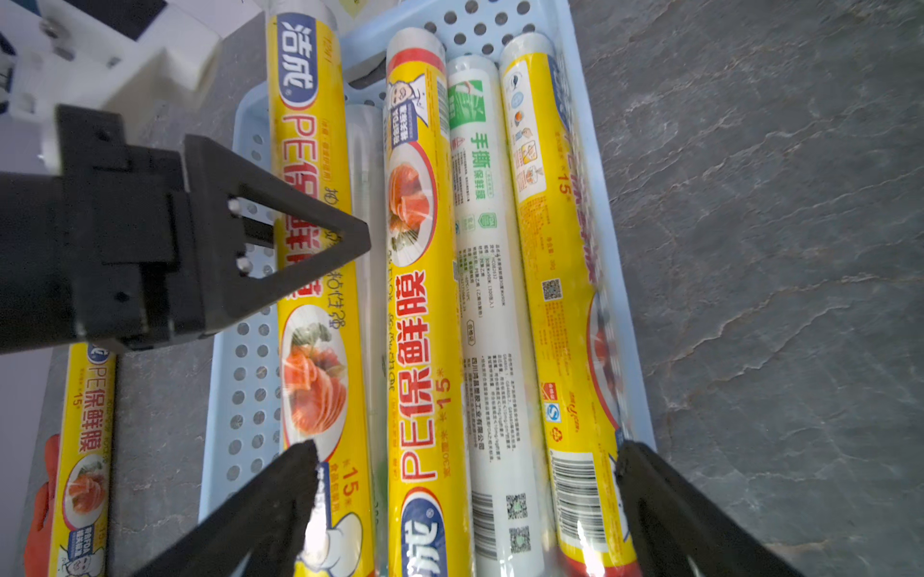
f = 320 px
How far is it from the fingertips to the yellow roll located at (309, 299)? 10.6 cm.
